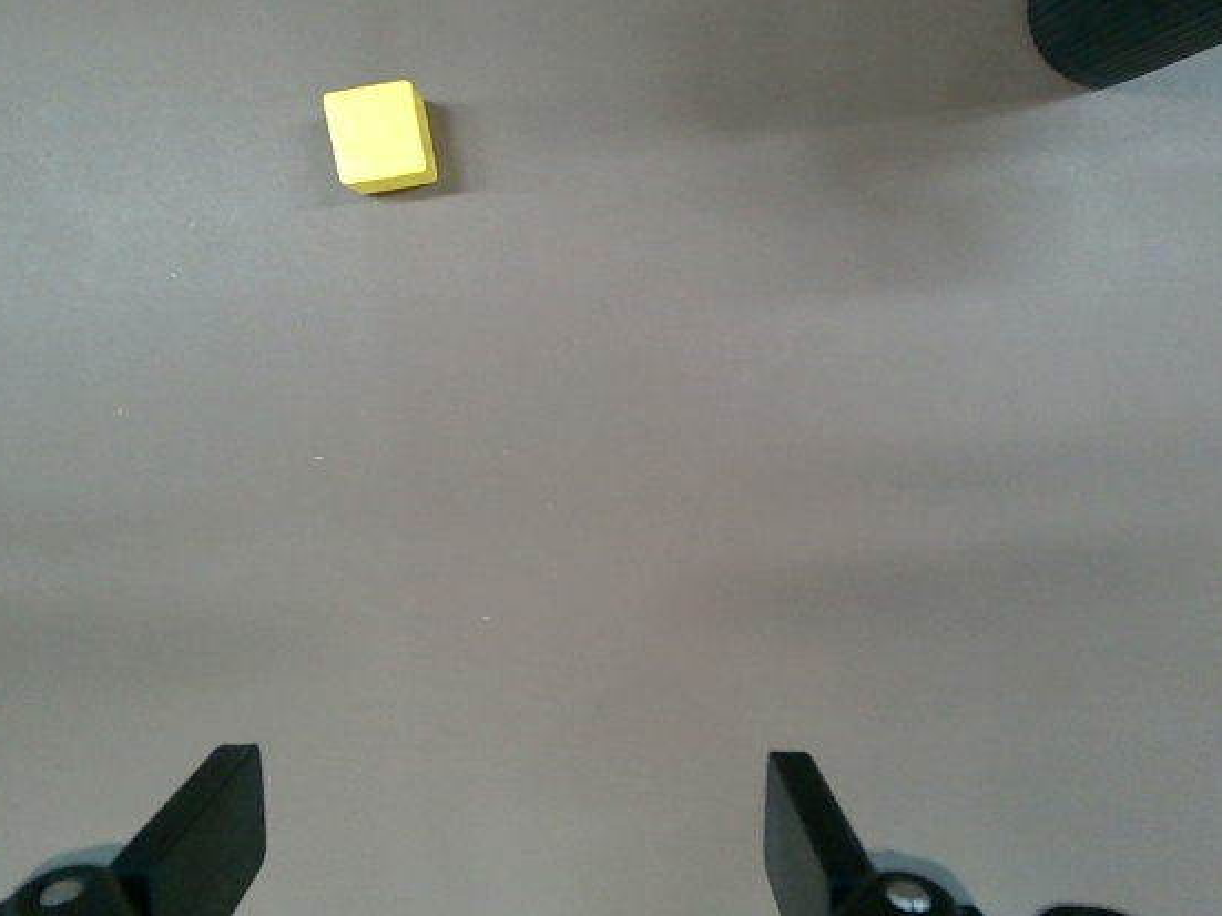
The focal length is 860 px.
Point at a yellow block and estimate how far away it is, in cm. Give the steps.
Location: (380, 129)
Endpoints: (334, 147), (429, 128)
Size in pixels = sqrt((429 - 334)^2 + (147 - 128)^2) = 97 px
Real size ≈ 5.4 cm
Depth = focal length * real size / size in pixels = 860 * 5.4 / 97 = 47.9 cm
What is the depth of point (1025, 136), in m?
0.52
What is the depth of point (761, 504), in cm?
56.2
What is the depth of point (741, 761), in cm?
59.9
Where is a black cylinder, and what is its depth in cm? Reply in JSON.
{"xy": [1129, 1], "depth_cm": 41.3}
